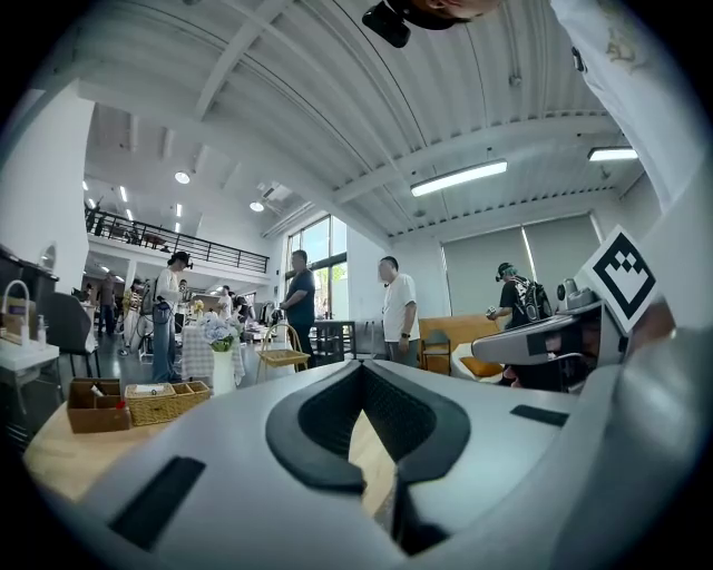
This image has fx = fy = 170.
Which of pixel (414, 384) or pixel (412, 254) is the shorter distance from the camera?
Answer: pixel (414, 384)
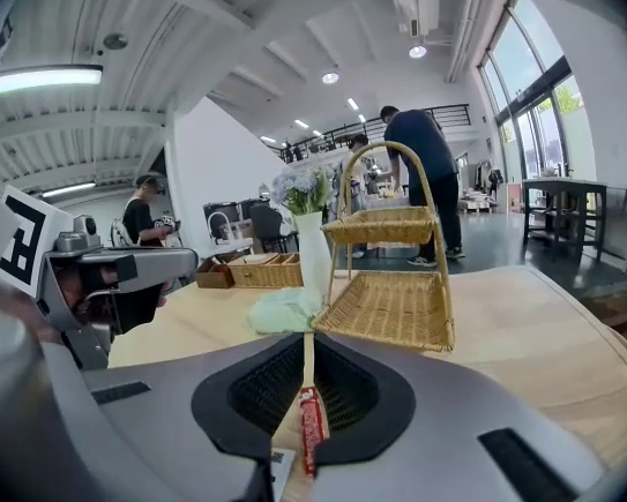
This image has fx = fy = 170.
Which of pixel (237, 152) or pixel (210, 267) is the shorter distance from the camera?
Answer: pixel (210, 267)
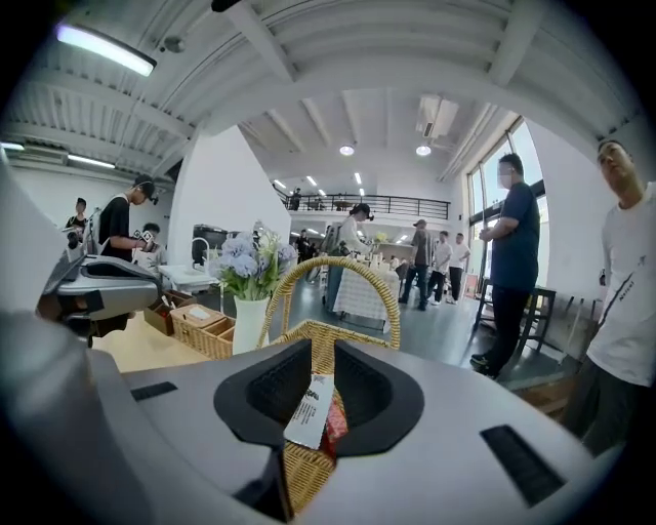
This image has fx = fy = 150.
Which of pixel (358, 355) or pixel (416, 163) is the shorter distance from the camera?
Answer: pixel (358, 355)
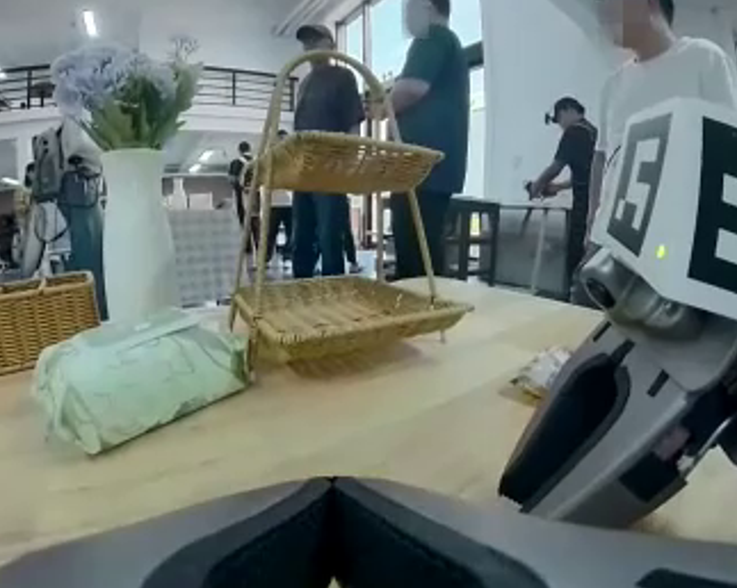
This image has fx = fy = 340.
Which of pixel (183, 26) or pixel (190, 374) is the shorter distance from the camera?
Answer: pixel (190, 374)
